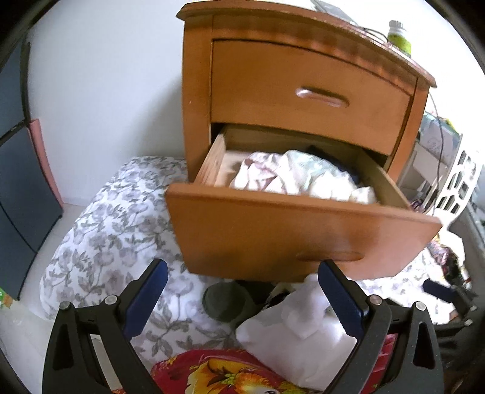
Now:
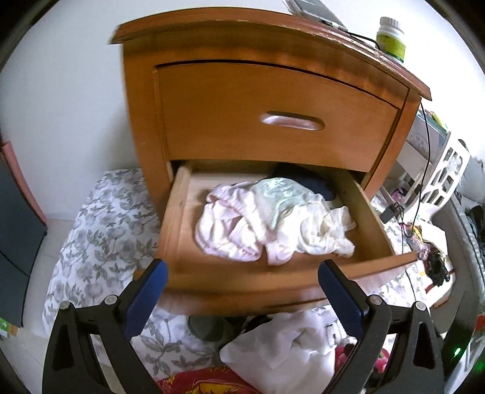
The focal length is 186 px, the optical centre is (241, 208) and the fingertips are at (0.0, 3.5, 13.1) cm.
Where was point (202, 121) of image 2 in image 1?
[245, 88]
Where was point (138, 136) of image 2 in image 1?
[187, 96]
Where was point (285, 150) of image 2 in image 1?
[316, 123]
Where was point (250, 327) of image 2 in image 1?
[274, 303]
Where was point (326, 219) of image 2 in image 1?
[354, 194]
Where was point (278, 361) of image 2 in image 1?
[310, 329]
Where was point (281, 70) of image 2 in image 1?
[312, 53]
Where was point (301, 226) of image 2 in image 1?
[331, 194]
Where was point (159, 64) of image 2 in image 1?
[215, 38]
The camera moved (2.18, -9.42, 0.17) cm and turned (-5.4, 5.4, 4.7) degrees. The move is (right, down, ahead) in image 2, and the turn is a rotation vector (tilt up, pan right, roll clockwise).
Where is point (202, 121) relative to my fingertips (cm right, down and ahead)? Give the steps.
In image 1: (245, 88)
Lens distortion: too large to triangulate
Estimated depth ≈ 23.2 cm
Right of the camera ≈ -5.4 cm
Down from the camera ≈ -11.9 cm
Offset = (right, down, depth) - fingertips = (-5.4, -11.9, 23.2) - (0.0, 3.5, 13.1) = (-5.4, -15.4, 10.1) cm
Between the fingers? no
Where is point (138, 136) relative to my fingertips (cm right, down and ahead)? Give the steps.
In image 1: (187, 96)
Lens distortion: too large to triangulate
Estimated depth ≈ 22.9 cm
Right of the camera ≈ -15.2 cm
Down from the camera ≈ -10.6 cm
Offset = (right, down, depth) - fingertips = (-15.2, -10.6, 22.9) - (0.0, 3.5, 13.1) = (-15.2, -14.1, 9.8) cm
Between the fingers? no
